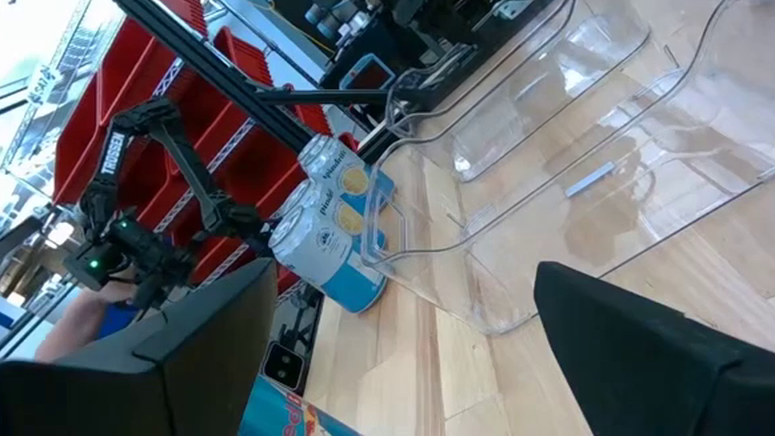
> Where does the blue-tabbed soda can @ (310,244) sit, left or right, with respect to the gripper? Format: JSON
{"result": "left"}
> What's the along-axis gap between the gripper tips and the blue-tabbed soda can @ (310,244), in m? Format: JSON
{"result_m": 0.286}
